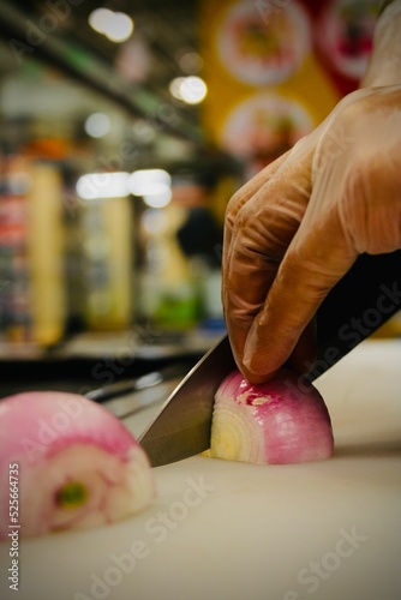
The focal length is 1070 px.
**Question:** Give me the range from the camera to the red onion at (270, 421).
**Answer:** 447 millimeters.

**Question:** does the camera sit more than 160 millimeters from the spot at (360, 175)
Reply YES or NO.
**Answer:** YES

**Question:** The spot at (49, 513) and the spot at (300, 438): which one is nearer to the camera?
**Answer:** The closer one is the spot at (49, 513).

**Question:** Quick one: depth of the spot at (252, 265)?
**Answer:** Somewhere near 455 millimeters.

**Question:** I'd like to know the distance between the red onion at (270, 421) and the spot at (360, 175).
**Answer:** That's roughly 115 millimeters.

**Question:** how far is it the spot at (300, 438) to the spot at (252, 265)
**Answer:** Straight line: 76 millimeters.

